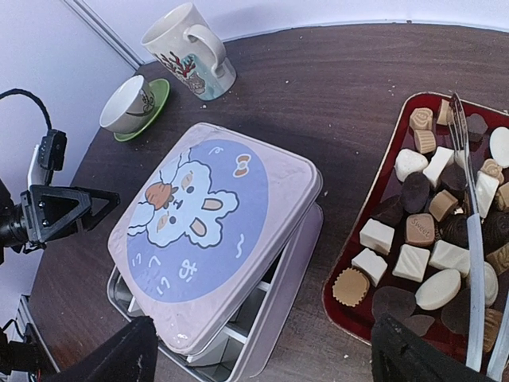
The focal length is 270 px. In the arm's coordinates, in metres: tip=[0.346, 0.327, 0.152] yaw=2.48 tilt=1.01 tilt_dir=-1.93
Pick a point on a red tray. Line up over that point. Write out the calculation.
Red tray: at (355, 320)
Where the gripper would land: (334, 328)
Offset right in the picture ~ 0.019 m
Offset up in the picture ~ 0.005 m
Picture right, in the arm's axes = (cos(yaw), sin(yaw)) = (cos(2.48), sin(2.48)) = (-0.789, 0.614)
Picture up, in the arm's axes = (-sin(yaw), cos(yaw)) = (-0.614, -0.789)
Move = offset right * picture right + offset up * picture up = 0.019 * (-0.789, 0.614) + 0.005 * (-0.614, -0.789) = (-0.018, 0.008) m
Target = tip + move = (0.346, 0.327) + (-0.018, 0.008) = (0.328, 0.335) m
Distance to move = sqrt((-0.018)**2 + 0.008**2) = 0.01970 m
Lined up before the move (within 0.02 m)? 0.01970 < 0.02, so yes
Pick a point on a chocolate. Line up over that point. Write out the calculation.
Chocolate: at (416, 185)
Where the gripper would land: (334, 328)
Offset right in the picture ~ 0.090 m
Offset up in the picture ~ 0.103 m
Picture right, in the arm's axes = (cos(yaw), sin(yaw)) = (cos(2.48), sin(2.48)) = (-0.789, 0.614)
Picture up, in the arm's axes = (-sin(yaw), cos(yaw)) = (-0.614, -0.789)
Move = offset right * picture right + offset up * picture up = 0.090 * (-0.789, 0.614) + 0.103 * (-0.614, -0.789) = (-0.134, -0.026) m
Target = tip + move = (0.346, 0.327) + (-0.134, -0.026) = (0.212, 0.301) m
Distance to move = sqrt((-0.134)**2 + (-0.026)**2) = 0.136 m
Lined up before the move (within 0.02 m)? 0.136 >= 0.02, so no
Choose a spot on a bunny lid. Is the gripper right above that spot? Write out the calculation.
Bunny lid: at (211, 219)
Where the gripper would land: (334, 328)
Offset right in the picture ~ -0.073 m
Offset up in the picture ~ 0.087 m
Picture right, in the arm's axes = (cos(yaw), sin(yaw)) = (cos(2.48), sin(2.48)) = (-0.789, 0.614)
Picture up, in the arm's axes = (-sin(yaw), cos(yaw)) = (-0.614, -0.789)
Move = offset right * picture right + offset up * picture up = -0.073 * (-0.789, 0.614) + 0.087 * (-0.614, -0.789) = (0.004, -0.113) m
Target = tip + move = (0.346, 0.327) + (0.004, -0.113) = (0.350, 0.214) m
Distance to move = sqrt(0.004**2 + (-0.113)**2) = 0.113 m
Lined up (within 0.02 m)? 0.113 >= 0.02, so no
